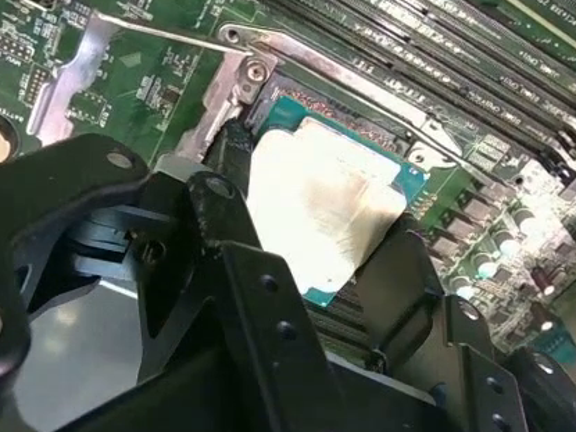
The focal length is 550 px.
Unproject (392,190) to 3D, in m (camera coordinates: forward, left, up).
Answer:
(0.142, -0.027, 0.006)

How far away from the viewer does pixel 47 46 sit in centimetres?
19.2

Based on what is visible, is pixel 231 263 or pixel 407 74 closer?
pixel 231 263

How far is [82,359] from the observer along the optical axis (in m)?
0.21

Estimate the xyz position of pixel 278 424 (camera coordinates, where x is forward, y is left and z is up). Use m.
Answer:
(0.063, 0.001, -0.024)

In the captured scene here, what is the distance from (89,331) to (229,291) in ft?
0.52

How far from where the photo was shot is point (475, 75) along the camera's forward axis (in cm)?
19.8

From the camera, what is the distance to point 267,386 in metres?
0.07

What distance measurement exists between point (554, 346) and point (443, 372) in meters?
0.20

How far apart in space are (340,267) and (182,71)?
0.310ft

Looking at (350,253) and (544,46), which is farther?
(544,46)

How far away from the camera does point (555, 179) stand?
8.67 inches

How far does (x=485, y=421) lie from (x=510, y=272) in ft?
0.59

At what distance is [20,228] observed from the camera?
0.07 meters

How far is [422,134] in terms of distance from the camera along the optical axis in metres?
0.21

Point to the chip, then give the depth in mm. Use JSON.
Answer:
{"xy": [324, 209], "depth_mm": 144}

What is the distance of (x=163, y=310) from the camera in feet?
0.34

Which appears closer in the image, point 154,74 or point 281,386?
point 281,386
